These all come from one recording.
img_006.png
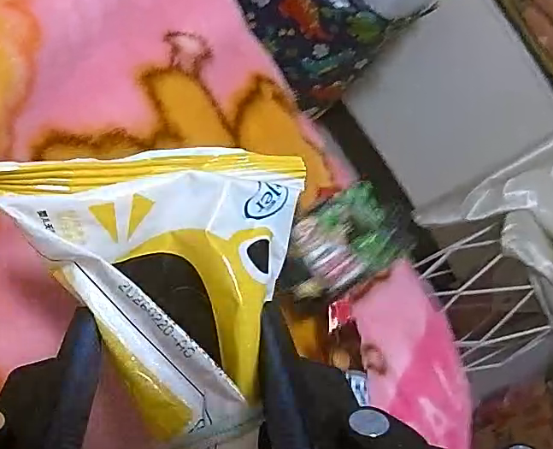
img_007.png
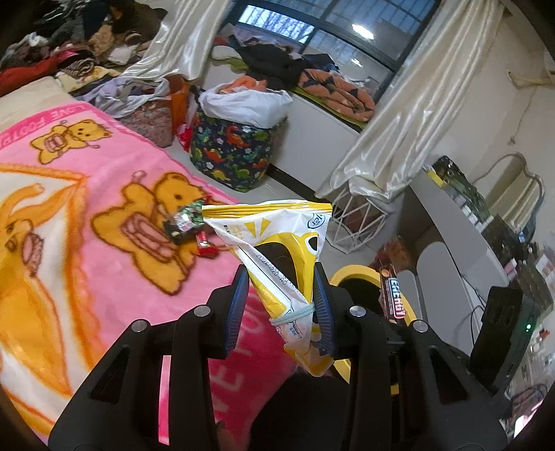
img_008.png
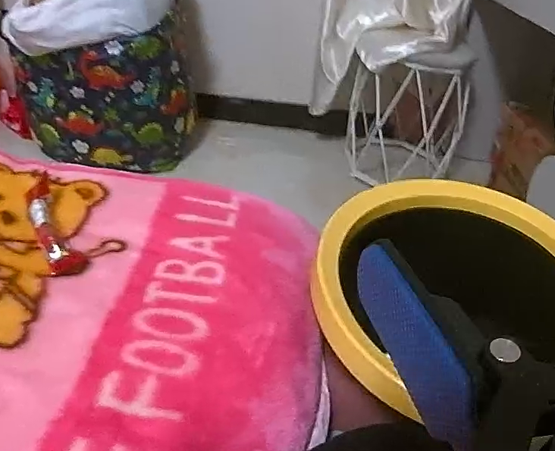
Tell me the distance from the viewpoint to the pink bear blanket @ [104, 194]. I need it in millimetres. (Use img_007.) around 239 mm
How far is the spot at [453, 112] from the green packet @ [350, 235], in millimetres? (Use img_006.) around 1255 mm
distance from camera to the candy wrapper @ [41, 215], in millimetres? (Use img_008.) around 344 mm
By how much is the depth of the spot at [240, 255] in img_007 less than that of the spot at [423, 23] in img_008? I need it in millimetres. 1062 mm
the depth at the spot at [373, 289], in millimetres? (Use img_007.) around 416 mm
